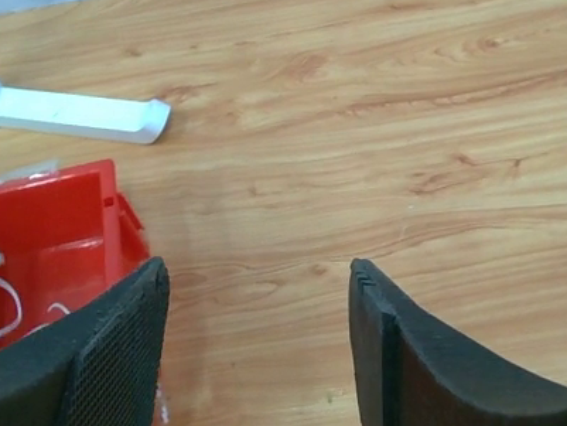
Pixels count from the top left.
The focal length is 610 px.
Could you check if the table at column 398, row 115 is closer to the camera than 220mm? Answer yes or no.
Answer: no
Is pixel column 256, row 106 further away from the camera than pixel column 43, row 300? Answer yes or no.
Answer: yes
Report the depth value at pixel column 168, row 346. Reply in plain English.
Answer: In camera coordinates, pixel column 168, row 346 has a depth of 413mm.
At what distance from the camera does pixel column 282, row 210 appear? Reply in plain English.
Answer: The estimated depth of pixel column 282, row 210 from the camera is 455mm.
